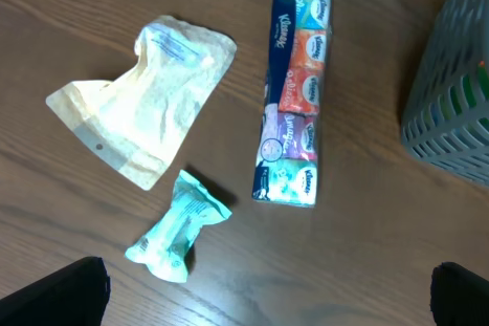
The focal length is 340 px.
Find the small teal packet and give the pixel. Not visible? Then just say "none".
(178,225)

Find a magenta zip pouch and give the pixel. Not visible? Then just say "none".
none

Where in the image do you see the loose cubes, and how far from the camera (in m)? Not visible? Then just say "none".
none

how much left or right till im lined up with the beige pouch seen at (147,93)
(Unit: m)
Not visible? Then just say "none".
0.152 m to the left.

